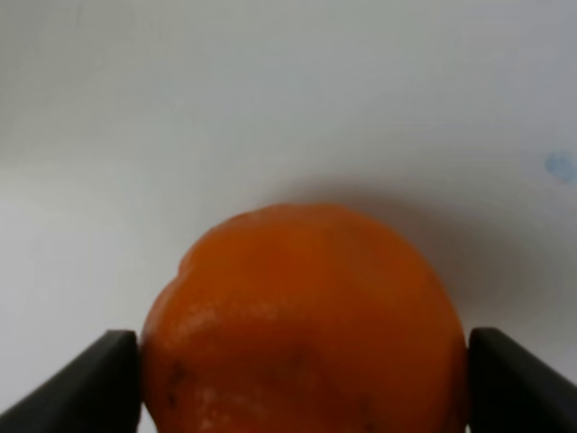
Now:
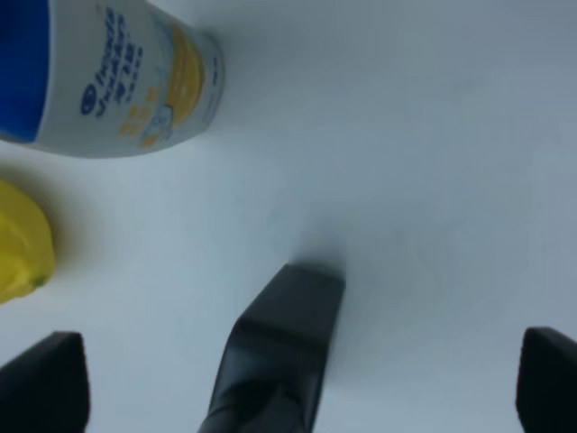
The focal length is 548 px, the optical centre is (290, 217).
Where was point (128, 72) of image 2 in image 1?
out of view
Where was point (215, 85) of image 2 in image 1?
out of view
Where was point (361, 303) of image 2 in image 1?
out of view
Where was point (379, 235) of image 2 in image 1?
out of view
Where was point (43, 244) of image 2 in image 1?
out of view
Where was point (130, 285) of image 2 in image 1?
out of view
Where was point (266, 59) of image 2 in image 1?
out of view
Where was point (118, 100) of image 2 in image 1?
out of view
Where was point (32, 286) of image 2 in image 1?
out of view
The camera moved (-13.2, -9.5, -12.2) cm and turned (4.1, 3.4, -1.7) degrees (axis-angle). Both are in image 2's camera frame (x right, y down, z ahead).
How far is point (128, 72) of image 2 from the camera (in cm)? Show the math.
Match in image 1: out of view, so can't triangulate
Depth ≈ 17.9 cm
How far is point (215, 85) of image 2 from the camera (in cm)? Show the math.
Match in image 1: out of view, so can't triangulate
Depth ≈ 25.9 cm
